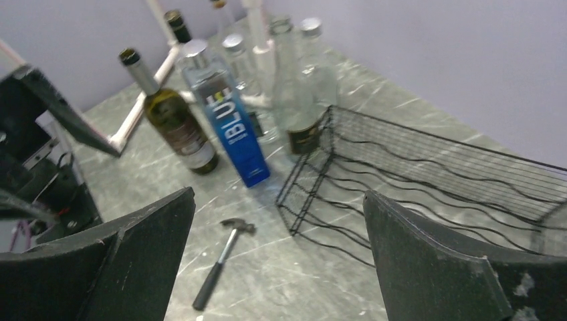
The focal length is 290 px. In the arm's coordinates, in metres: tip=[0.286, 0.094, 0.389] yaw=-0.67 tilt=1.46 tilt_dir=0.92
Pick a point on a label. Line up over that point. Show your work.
Label: at (303, 138)
Where the gripper would land: (319, 302)
Error right in the picture ≈ -0.010 m
Error up in the picture ≈ 0.265 m
Picture right, in the arm's axes = (cos(yaw), sin(yaw)) = (cos(-0.67), sin(-0.67)) = (0.784, -0.621)
Picture up, in the arm's axes = (-sin(yaw), cos(yaw)) = (0.621, 0.784)
Move = error right × picture right + error up × picture up = -0.010 × (0.784, -0.621) + 0.265 × (0.621, 0.784) = (0.157, 0.214) m
Target = tip + move = (0.286, 0.094) + (0.157, 0.214) = (0.443, 0.308) m
Length of the move = √(0.157² + 0.214²) = 0.265 m
Lined up to begin with (within 0.02 m)? 0.265 ≥ 0.02, so no
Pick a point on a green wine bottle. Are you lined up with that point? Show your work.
Green wine bottle: at (172, 120)
Where the gripper would land: (319, 302)
Error right in the picture ≈ -0.227 m
Error up in the picture ≈ 0.261 m
Picture right, in the arm's axes = (cos(yaw), sin(yaw)) = (cos(-0.67), sin(-0.67)) = (0.784, -0.621)
Picture up, in the arm's axes = (-sin(yaw), cos(yaw)) = (0.621, 0.784)
Move = error right × picture right + error up × picture up = -0.227 × (0.784, -0.621) + 0.261 × (0.621, 0.784) = (-0.016, 0.346) m
Target = tip + move = (0.286, 0.094) + (-0.016, 0.346) = (0.270, 0.440) m
Length of the move = √((-0.016)² + 0.346²) = 0.346 m
Lined up (within 0.02 m)? 0.346 ≥ 0.02, so no
